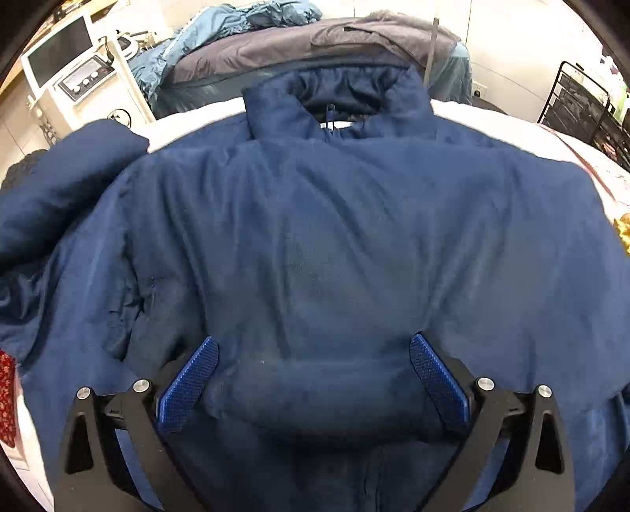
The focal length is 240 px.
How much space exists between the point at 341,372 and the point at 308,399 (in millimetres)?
18

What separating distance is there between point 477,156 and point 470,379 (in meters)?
0.142

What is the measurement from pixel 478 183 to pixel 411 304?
92 mm

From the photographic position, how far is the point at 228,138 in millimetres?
174

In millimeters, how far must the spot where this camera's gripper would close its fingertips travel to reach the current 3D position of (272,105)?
170

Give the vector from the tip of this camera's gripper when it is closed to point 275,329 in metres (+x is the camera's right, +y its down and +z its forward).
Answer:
(-0.016, -0.008, -0.034)

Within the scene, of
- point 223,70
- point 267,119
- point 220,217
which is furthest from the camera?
point 223,70

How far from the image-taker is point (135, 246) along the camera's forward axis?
0.315ft

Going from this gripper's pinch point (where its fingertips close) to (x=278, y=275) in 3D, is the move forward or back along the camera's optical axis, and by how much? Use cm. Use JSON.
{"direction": "back", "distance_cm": 2.8}

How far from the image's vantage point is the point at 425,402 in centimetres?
8.4

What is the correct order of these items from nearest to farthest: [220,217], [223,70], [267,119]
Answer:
[220,217]
[267,119]
[223,70]

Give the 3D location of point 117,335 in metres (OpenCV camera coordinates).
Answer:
(-0.111, 0.040, 0.097)

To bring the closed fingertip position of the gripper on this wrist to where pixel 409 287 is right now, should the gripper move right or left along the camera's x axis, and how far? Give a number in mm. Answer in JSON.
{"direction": "right", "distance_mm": 43}

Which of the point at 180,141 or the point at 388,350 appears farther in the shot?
the point at 180,141

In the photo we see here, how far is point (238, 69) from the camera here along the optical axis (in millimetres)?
637

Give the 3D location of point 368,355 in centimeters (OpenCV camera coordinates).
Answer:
(2.2, 3.8, 9.3)

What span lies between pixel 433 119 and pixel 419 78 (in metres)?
0.053

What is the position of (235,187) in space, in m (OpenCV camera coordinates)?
(-0.040, -0.039, 0.113)

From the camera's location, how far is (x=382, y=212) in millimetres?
113

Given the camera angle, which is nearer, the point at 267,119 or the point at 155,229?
the point at 155,229

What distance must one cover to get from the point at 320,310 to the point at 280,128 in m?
0.138

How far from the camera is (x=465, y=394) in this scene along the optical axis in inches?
2.40

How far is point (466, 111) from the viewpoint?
9.49 inches

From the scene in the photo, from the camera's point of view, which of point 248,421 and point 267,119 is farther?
point 267,119

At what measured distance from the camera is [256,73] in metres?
0.637

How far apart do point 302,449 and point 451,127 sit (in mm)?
251

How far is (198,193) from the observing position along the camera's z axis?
0.109 metres
